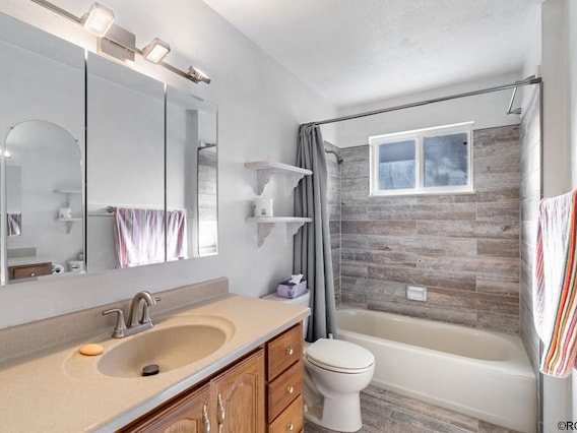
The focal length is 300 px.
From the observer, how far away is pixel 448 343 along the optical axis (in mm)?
2759

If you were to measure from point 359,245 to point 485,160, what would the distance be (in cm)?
136

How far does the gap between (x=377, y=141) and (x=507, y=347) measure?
83.5 inches

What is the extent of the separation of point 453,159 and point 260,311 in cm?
245

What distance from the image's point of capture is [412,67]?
249 cm

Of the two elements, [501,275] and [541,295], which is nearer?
[541,295]

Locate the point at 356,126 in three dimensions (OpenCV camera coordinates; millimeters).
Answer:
(720, -968, 3280)

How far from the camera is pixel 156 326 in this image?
1234 millimetres

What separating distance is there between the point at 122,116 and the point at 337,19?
1.40m

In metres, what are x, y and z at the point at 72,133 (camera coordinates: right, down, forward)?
(-0.83, -0.32, 1.12)

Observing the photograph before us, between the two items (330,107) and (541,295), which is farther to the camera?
(330,107)

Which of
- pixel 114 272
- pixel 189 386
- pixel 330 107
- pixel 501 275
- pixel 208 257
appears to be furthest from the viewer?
pixel 330 107

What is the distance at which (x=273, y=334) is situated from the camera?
1.23 m

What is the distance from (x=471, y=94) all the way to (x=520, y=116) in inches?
30.8

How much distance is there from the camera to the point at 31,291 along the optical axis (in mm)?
1011

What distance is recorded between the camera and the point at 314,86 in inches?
112

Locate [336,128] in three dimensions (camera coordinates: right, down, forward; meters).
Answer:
(0.52, -0.96, 3.33)

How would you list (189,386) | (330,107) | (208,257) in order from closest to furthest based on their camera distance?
(189,386), (208,257), (330,107)

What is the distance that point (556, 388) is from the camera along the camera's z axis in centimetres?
170

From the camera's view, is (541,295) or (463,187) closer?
(541,295)

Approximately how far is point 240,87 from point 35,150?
1271mm

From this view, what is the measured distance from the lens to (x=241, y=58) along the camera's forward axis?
1.98 metres

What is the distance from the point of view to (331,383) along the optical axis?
6.23ft
